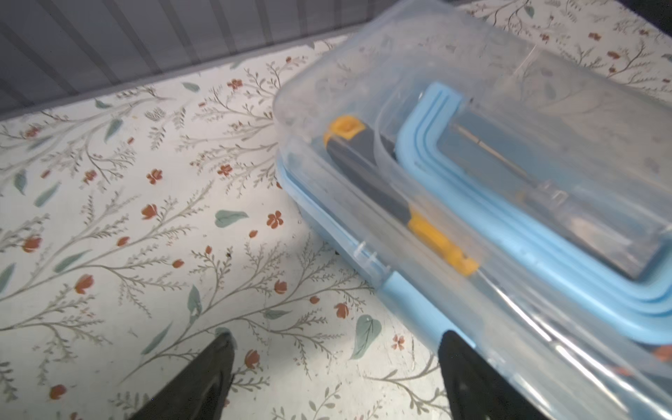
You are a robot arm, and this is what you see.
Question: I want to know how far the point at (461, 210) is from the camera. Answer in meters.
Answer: Approximately 0.098 m

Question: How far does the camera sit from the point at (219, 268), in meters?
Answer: Approximately 0.212 m

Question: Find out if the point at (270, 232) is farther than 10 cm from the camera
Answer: Yes

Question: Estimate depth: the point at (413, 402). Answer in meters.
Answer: Approximately 0.171 m

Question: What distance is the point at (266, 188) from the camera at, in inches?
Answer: Approximately 9.6 in

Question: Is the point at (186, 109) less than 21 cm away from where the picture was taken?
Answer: No

